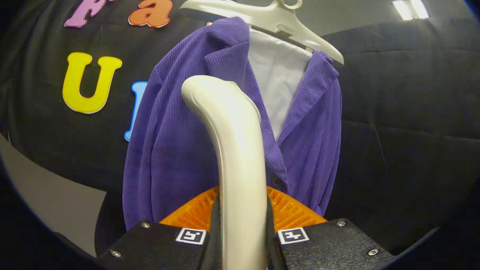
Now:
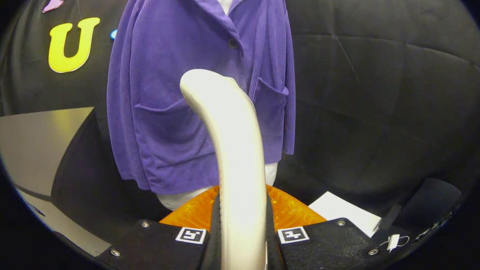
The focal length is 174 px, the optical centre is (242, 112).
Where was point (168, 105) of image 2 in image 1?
hidden
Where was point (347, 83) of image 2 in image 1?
[376, 178]
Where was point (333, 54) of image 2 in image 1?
[368, 146]
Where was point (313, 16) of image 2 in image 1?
[353, 97]
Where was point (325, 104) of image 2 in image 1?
[348, 196]
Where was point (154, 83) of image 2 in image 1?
hidden
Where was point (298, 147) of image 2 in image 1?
hidden
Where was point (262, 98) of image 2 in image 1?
hidden
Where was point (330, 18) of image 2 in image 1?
[372, 102]
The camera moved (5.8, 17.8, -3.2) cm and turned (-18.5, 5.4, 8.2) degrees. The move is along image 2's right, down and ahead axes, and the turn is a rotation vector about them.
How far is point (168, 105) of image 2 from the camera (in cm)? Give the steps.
In image 1: hidden, so can't triangulate
Estimated depth ≈ 28.9 cm
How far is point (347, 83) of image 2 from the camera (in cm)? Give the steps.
In image 1: (376, 178)
Lens distortion: too large to triangulate
Estimated depth ≈ 59.2 cm
